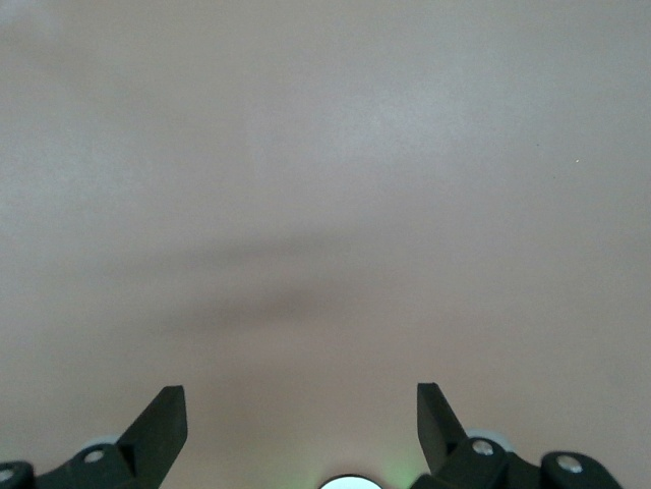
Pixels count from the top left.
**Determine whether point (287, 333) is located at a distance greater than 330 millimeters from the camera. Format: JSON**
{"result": true}

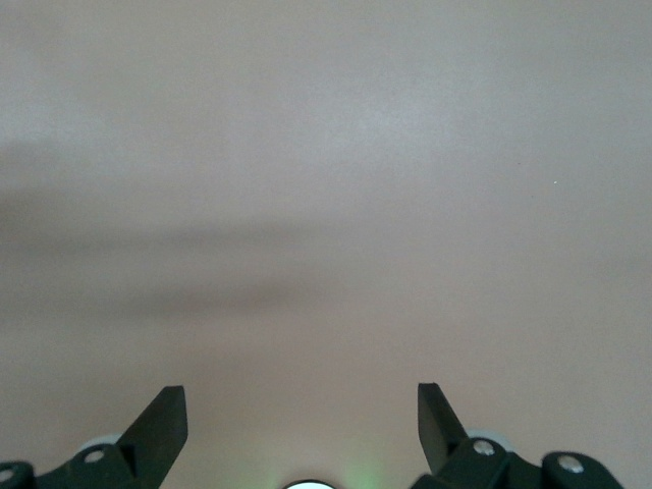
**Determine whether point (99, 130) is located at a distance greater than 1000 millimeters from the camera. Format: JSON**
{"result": false}

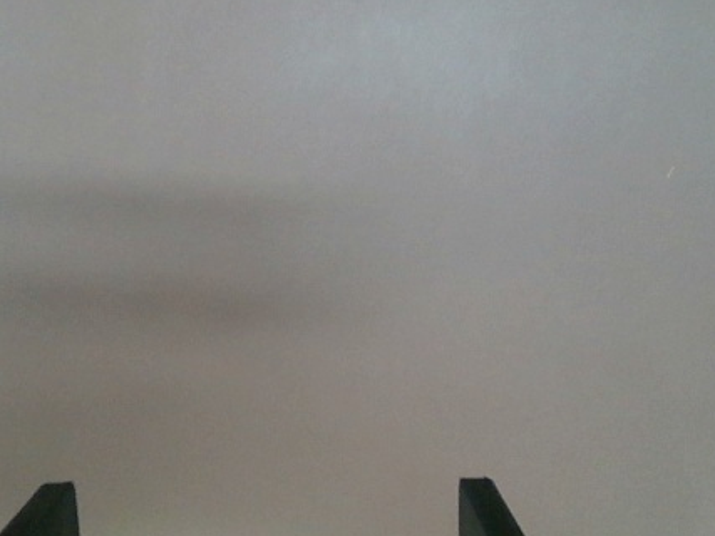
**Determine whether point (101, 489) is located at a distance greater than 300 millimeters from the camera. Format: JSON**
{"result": true}

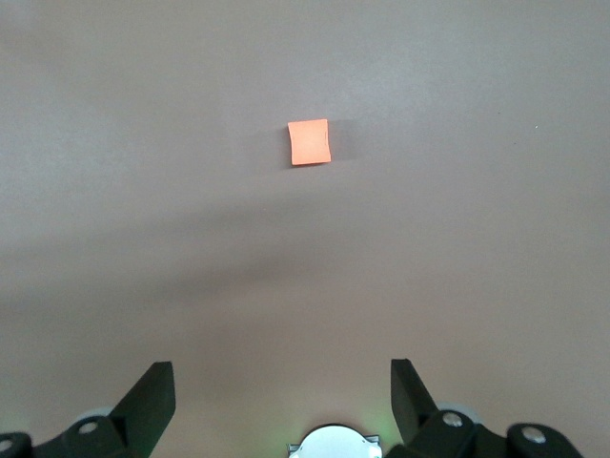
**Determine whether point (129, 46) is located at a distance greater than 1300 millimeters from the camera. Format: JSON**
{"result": false}

